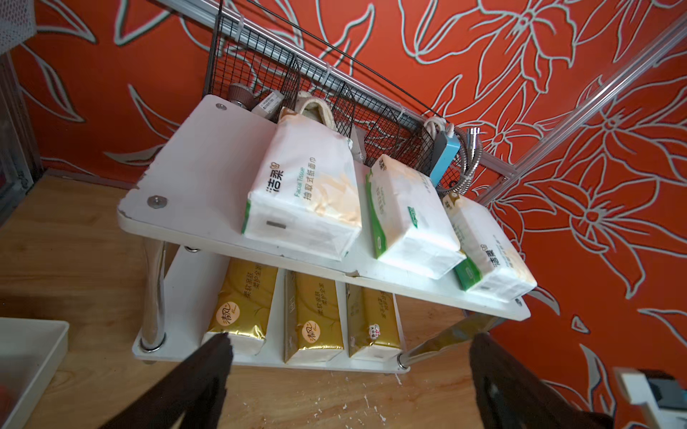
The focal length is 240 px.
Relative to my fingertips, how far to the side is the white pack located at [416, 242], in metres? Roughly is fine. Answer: right: 0.07 metres
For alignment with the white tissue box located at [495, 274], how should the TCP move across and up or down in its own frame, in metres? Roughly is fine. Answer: right: 0.17 metres and down: 0.10 metres
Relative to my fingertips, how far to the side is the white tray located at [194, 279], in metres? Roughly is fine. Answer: left: 0.27 metres
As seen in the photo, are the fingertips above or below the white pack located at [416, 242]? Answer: below
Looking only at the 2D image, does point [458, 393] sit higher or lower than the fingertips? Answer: lower
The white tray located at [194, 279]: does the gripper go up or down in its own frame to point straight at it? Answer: down
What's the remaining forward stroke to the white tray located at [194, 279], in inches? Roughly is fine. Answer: 10 inches
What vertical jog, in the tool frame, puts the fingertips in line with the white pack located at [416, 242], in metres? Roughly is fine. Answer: down: 0.05 metres
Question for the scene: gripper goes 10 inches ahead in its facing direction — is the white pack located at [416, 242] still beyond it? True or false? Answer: false
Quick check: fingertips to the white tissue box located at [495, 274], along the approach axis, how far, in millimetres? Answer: 149 millimetres
